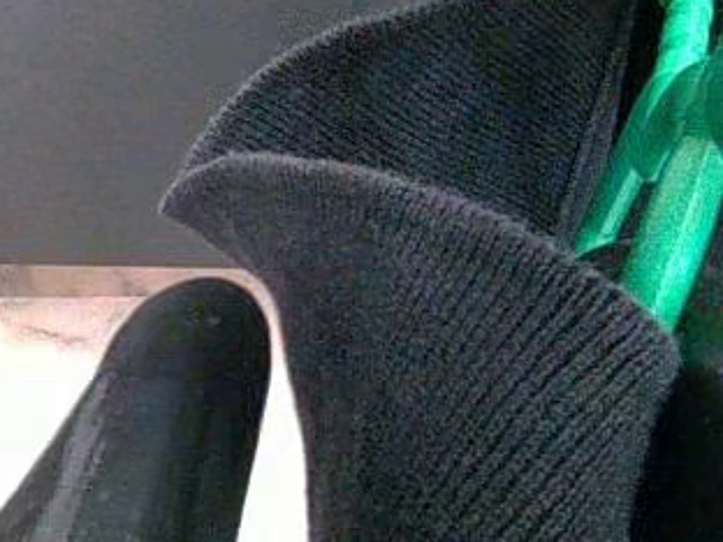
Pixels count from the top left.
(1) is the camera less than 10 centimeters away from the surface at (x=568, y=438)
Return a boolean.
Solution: true
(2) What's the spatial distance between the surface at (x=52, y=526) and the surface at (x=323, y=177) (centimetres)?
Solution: 3.6 centimeters
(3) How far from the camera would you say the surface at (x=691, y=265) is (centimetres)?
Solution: 8.1 centimeters
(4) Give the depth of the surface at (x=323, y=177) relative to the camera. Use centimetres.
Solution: 7.9 centimeters
